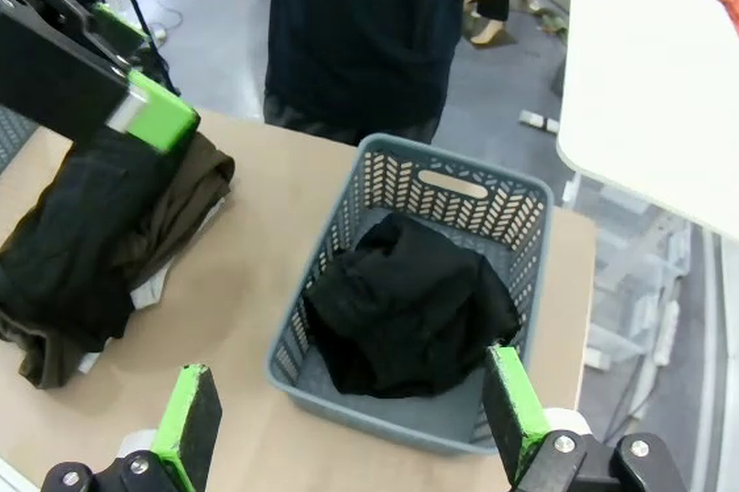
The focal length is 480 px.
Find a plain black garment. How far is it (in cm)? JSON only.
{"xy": [405, 305], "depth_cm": 41.9}
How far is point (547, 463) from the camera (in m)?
0.09
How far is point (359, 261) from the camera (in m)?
0.42
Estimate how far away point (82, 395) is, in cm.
47.8
